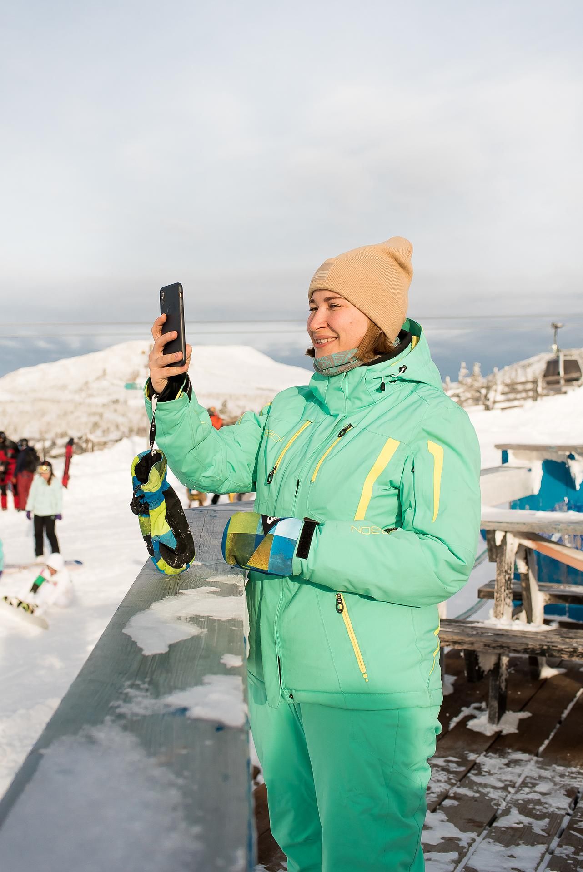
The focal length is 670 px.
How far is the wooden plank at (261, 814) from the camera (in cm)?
335.4
